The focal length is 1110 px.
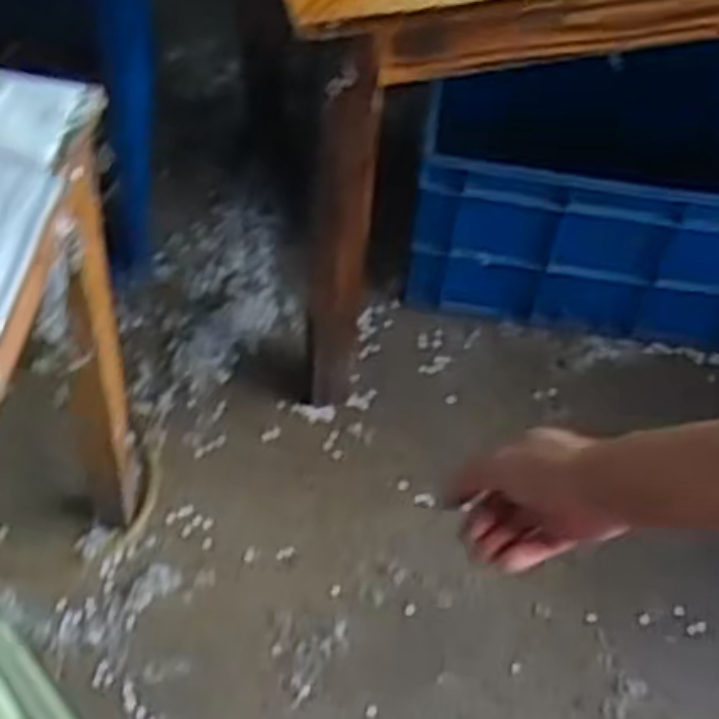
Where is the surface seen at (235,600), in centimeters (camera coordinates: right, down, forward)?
(-15.8, 30.1, 143.3)

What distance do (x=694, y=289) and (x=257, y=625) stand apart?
0.745m

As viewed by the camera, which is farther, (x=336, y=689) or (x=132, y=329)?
(x=132, y=329)

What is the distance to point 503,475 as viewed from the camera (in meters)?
0.713

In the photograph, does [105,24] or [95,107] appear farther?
[105,24]

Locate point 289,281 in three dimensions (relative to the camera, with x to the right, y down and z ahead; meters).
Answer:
(-0.105, -0.117, 1.656)

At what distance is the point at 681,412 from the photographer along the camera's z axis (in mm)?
1672

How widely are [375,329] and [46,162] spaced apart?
911 mm

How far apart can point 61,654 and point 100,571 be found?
0.110 meters

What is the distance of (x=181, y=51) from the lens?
1.942 m

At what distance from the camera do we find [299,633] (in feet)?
4.648

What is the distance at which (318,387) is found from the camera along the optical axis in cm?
160.5

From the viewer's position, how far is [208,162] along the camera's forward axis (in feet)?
6.376

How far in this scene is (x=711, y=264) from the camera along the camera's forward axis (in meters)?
1.515

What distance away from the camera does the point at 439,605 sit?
1430 millimetres

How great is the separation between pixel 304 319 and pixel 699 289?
549mm

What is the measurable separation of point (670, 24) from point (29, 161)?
2.104 ft

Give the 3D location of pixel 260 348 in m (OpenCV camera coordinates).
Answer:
(-0.145, -0.017, 1.623)

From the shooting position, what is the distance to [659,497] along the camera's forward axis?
2.076 feet

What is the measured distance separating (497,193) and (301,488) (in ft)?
1.555

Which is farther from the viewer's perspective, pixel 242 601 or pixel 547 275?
pixel 547 275

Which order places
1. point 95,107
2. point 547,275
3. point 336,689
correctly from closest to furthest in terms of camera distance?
point 95,107 → point 336,689 → point 547,275

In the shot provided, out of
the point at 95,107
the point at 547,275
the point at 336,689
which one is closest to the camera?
the point at 95,107
